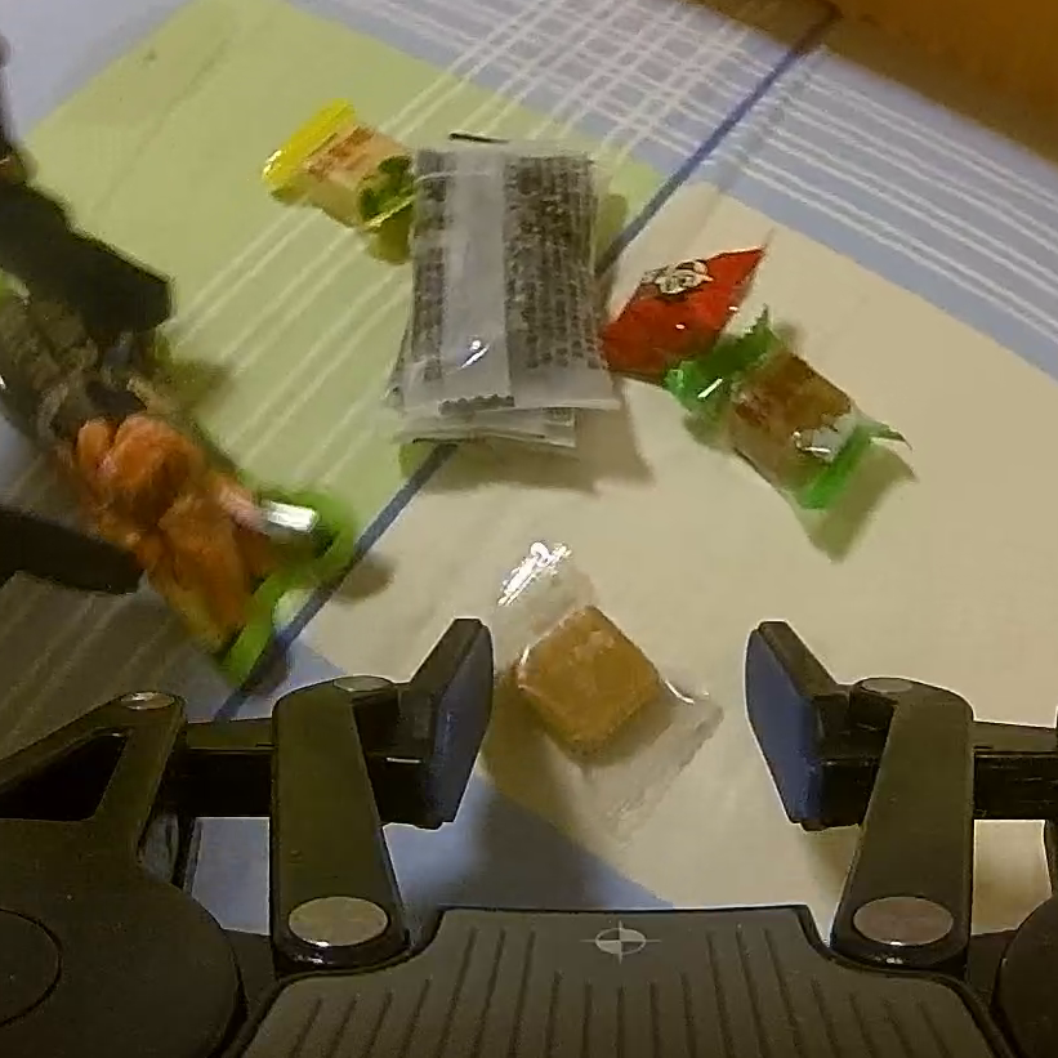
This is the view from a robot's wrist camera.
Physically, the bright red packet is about 3.1 cm in length.
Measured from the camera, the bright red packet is 18.9 cm away.
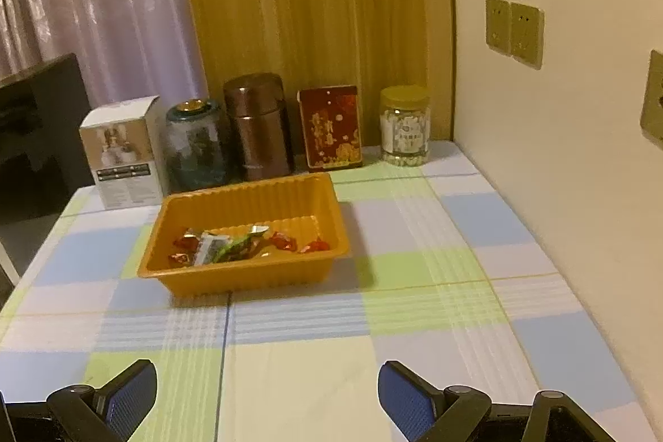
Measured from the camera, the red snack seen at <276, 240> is 62.1 cm away.
